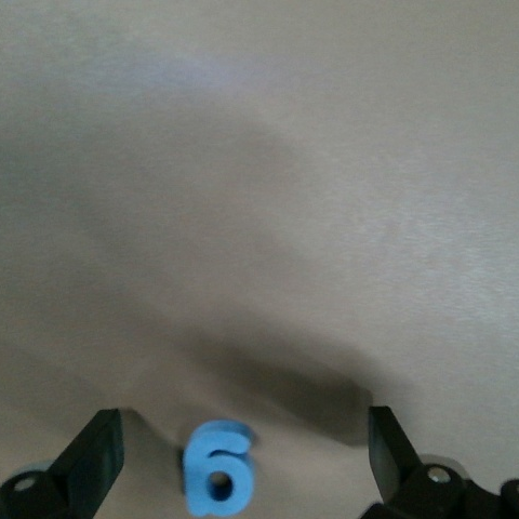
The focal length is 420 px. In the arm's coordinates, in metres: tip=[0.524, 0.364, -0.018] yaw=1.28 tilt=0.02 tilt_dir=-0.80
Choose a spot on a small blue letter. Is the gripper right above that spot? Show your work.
Small blue letter: pixel (216, 468)
Going straight down, the gripper lands at: (246, 413)
Offset right in the image ≈ -0.009 m
Offset up in the image ≈ -0.009 m
Image right, in the arm's axes = (cos(yaw), sin(yaw)) = (cos(1.28), sin(1.28)) = (0.287, 0.958)
Image up, in the arm's axes = (-sin(yaw), cos(yaw)) = (-0.958, 0.287)
Move = offset right · image right + offset up · image up = -0.009 · (0.287, 0.958) + (-0.009) · (-0.958, 0.287) = (0.006, -0.011) m
Target = tip + move = (0.524, 0.364) + (0.006, -0.011) = (0.530, 0.353) m
Distance to move = √(0.006² + (-0.011)²) = 0.013 m
Lined up (within 0.02 m)? 0.013 < 0.02, so yes
